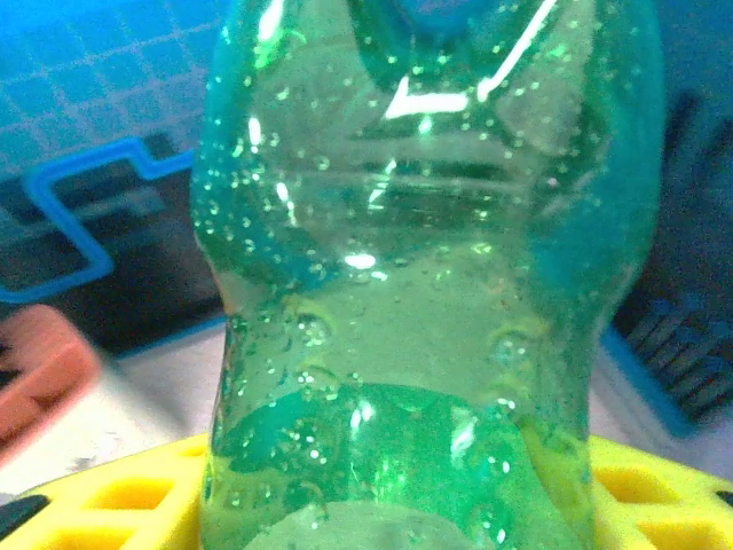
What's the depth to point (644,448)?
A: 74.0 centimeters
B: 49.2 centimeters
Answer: B
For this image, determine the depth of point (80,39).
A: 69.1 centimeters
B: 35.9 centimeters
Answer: B
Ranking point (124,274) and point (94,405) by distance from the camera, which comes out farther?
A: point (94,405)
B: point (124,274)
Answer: B
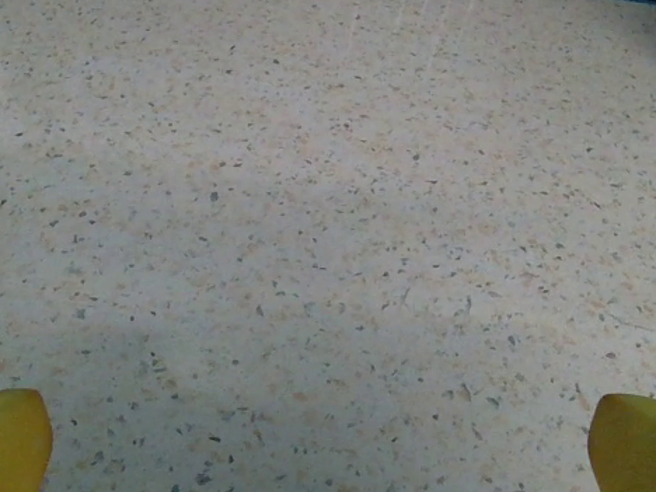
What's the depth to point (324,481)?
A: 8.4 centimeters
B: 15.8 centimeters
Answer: B
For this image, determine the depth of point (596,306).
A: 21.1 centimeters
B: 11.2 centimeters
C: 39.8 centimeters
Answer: A
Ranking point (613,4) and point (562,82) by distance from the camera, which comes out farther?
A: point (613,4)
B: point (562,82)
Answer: A
